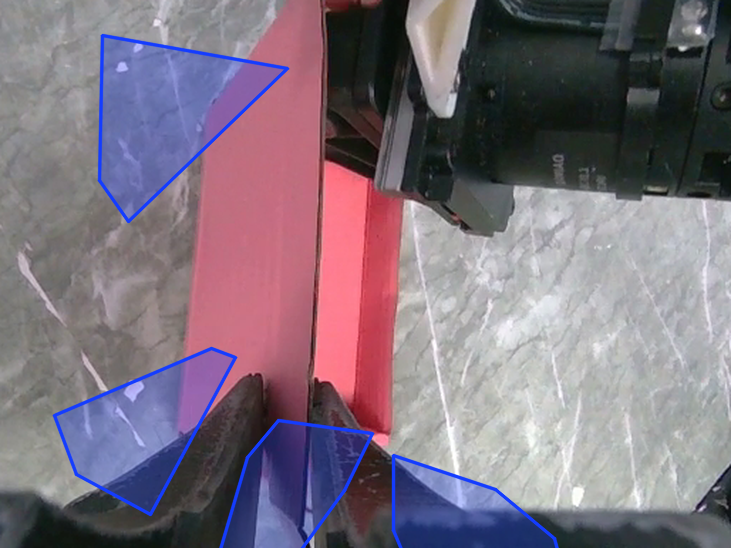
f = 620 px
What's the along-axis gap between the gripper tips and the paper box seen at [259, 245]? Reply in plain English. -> 39 mm forward.
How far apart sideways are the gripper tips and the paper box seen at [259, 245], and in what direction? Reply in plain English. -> Just about 9 mm left.
